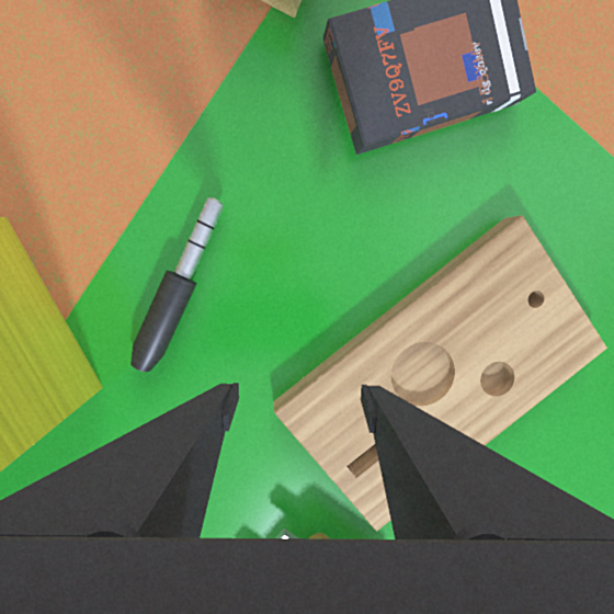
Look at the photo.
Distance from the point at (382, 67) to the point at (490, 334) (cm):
10.3
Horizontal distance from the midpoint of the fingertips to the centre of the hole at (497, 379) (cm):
8.2
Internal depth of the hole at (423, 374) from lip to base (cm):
0.4
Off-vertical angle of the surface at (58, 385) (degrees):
0
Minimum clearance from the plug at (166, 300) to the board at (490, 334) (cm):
4.5
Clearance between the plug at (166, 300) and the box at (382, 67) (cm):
5.2
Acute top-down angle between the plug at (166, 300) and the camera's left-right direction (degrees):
64
